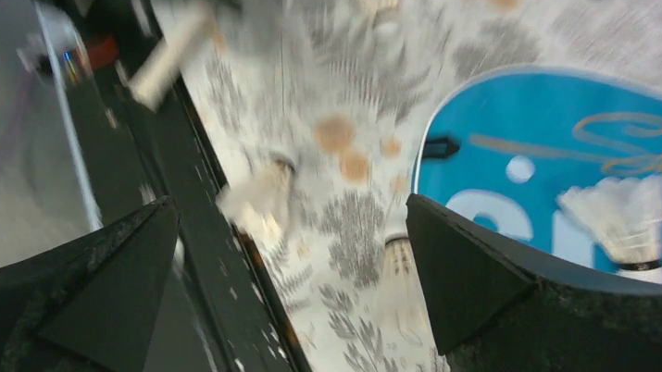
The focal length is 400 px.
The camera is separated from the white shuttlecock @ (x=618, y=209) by 11.0in.
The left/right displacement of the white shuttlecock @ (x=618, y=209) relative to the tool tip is 9.1in to the right.
